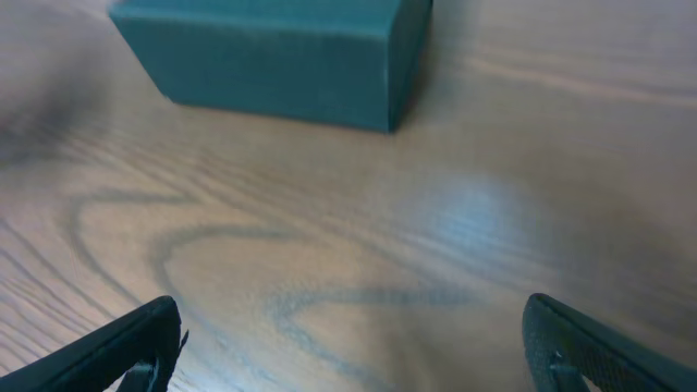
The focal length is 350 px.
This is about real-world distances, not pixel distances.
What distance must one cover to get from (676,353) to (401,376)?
5.13 inches

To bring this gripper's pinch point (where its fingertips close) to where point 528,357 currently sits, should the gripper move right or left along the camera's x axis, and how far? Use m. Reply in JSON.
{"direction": "right", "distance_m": 0.049}

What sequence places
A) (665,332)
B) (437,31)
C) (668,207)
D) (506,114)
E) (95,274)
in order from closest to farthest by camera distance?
(665,332) → (668,207) → (95,274) → (506,114) → (437,31)

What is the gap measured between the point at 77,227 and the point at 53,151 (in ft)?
0.324

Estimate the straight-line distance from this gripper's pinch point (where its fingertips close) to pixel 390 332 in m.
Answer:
0.105

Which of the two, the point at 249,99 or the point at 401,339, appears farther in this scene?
the point at 249,99

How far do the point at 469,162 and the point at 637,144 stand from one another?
110 mm

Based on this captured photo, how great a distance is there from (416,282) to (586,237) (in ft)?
0.335

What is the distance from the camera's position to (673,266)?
18.8 centimetres

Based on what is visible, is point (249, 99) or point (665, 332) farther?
point (249, 99)

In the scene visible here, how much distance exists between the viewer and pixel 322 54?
219 millimetres

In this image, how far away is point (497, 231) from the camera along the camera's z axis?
0.697 ft

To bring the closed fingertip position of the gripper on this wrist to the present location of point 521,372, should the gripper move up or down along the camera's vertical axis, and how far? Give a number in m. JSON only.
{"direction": "down", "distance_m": 0.052}

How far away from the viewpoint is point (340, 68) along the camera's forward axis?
0.223m

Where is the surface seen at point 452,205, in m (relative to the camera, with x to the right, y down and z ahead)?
(0.069, 0.007, 0.226)

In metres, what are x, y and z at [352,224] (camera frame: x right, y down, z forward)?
(0.004, 0.020, 0.228)

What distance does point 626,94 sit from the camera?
0.846 feet

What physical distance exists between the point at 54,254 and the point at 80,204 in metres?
0.041

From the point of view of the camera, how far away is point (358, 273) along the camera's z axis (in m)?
0.209

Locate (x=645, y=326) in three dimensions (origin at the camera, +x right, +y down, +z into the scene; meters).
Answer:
(0.149, 0.066, 0.174)

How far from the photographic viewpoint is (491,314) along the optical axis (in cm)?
18.7

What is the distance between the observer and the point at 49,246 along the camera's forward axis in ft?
0.825

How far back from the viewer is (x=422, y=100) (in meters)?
0.282

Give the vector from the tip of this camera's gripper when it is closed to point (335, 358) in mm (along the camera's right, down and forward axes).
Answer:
(-5, 52, 90)

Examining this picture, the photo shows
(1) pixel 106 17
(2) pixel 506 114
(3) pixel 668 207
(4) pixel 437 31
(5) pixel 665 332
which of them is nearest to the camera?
(5) pixel 665 332

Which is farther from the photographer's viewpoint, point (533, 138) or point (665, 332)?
point (533, 138)

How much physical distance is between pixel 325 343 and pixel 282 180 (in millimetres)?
117
